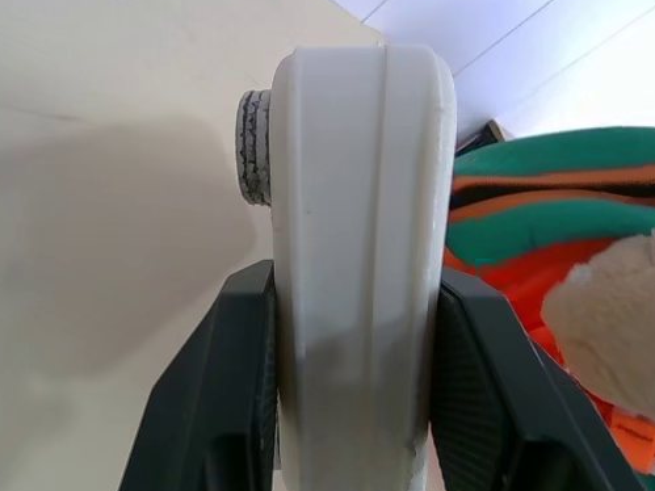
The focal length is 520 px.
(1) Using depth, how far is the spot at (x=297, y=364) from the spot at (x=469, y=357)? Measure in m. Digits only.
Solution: 0.026
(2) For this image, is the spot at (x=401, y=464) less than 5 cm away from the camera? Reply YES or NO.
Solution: NO
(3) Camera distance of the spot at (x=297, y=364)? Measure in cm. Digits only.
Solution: 8.1
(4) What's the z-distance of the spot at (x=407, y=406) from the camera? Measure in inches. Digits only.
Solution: 3.3
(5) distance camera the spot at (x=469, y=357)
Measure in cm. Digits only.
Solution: 7.0
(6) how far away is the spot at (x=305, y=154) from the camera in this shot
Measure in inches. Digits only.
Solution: 3.0
